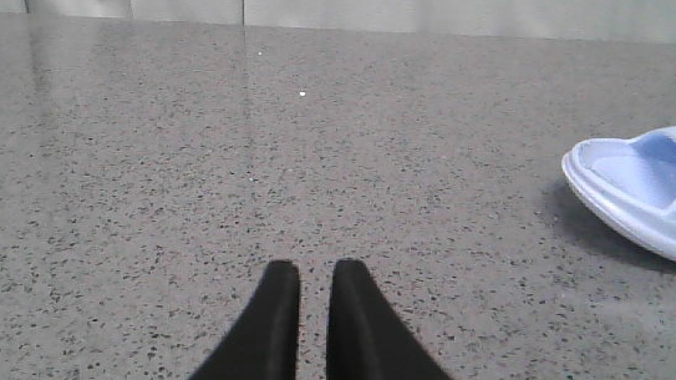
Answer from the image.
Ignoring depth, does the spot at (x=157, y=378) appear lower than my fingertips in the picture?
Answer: Yes.
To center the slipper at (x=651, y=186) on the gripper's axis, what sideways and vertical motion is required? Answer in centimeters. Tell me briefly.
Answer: Move the gripper 15.9cm right and 5.4cm down.
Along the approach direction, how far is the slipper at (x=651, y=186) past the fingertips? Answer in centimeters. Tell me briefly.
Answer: The slipper at (x=651, y=186) is 16.2cm ahead.
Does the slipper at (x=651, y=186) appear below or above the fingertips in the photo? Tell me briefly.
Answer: The slipper at (x=651, y=186) appears above the fingertips in the photo.
